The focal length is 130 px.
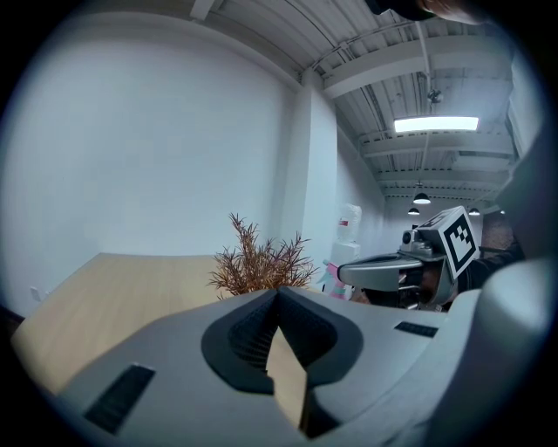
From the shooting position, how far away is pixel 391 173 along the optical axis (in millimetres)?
3208

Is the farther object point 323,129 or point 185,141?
point 323,129

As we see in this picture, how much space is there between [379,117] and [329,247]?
105.82 inches

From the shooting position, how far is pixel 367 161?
9.438ft

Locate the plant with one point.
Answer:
(259, 263)

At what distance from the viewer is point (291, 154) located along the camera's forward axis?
1.23 m

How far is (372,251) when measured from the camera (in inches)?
144.32

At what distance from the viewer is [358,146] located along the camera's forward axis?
241.8 centimetres

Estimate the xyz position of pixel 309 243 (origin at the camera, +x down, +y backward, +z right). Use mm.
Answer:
(184, -1182, 267)

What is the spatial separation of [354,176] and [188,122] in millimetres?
2721

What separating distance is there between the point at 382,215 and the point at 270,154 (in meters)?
4.88

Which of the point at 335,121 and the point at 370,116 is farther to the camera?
the point at 370,116

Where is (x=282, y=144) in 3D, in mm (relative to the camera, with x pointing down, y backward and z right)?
(-774, -1181, 21)

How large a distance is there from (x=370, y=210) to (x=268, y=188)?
327.0 cm

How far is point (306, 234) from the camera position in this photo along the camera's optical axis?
1.15m

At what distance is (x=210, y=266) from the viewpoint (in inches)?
27.96

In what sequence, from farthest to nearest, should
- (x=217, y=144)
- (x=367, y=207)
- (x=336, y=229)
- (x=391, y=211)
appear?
(x=391, y=211) → (x=367, y=207) → (x=336, y=229) → (x=217, y=144)

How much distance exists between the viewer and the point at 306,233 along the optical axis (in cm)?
114.5
